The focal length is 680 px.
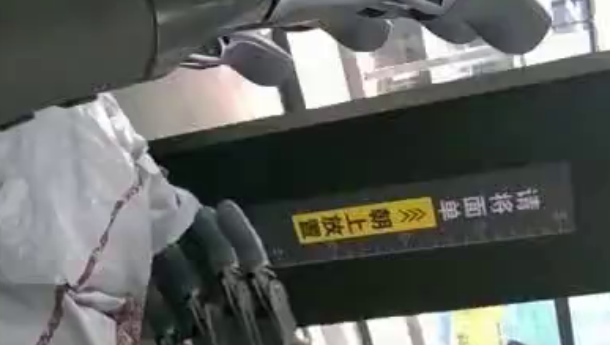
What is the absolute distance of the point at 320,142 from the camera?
43.3 cm

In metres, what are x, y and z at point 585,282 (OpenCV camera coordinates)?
(0.182, 0.071, 0.419)

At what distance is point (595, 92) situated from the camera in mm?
374

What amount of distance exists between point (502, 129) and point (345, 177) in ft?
0.339

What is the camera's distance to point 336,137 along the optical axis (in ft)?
1.406

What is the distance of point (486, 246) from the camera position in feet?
1.407

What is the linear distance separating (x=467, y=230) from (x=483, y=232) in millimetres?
10

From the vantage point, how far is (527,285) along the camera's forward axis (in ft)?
1.415

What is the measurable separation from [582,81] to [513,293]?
0.148 metres

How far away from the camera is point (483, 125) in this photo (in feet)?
1.309

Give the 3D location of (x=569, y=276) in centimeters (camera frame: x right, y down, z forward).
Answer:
(17.2, 6.7, 42.1)

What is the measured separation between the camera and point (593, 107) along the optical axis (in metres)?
0.378

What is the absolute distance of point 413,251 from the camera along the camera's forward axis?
17.49 inches

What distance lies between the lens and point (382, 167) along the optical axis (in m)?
0.428

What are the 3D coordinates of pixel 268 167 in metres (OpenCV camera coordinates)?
(-0.023, -0.003, 0.450)
